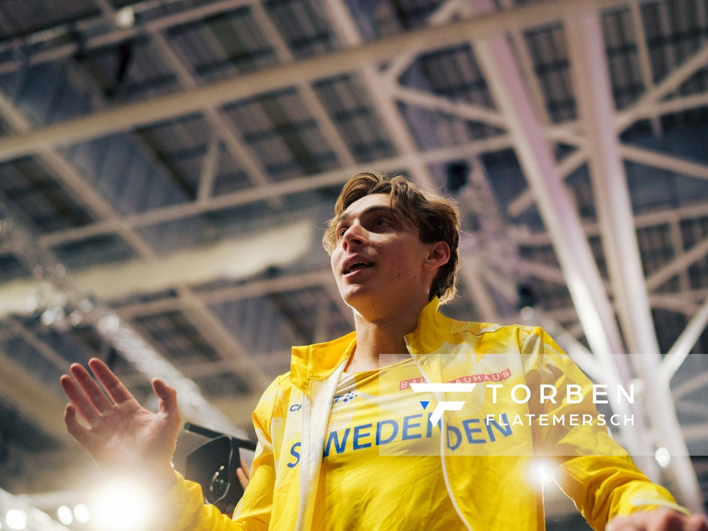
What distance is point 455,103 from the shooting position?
7141 millimetres

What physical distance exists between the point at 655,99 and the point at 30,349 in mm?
10760

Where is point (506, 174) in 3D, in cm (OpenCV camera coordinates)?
(193, -114, 895)

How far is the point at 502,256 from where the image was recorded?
8.13m

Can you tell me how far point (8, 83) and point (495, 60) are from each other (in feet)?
19.1

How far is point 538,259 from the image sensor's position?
32.0 ft

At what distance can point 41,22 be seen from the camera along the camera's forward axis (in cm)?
784

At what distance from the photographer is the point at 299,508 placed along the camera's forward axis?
4.75 ft

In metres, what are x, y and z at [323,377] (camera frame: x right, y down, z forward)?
(-0.07, 0.27, 1.72)

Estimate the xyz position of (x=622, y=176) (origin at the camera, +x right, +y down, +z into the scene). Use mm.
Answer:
(2276, -756, 5988)

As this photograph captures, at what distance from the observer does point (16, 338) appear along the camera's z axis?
12.4m

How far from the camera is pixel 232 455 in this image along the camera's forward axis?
2.05m

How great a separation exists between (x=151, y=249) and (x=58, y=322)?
1527 millimetres

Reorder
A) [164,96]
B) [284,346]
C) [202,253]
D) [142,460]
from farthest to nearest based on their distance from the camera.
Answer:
[284,346] > [202,253] > [164,96] > [142,460]

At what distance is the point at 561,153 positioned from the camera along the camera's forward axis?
354 inches

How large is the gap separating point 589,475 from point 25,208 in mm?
10612

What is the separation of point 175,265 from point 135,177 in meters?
1.33

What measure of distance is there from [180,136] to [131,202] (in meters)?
1.09

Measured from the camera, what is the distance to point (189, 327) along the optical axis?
12061 mm

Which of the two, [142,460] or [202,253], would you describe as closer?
[142,460]

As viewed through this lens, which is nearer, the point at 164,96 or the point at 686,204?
the point at 164,96

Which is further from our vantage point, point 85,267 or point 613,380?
point 85,267

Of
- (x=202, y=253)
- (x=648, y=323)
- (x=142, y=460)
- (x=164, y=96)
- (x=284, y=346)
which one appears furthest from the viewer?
(x=284, y=346)
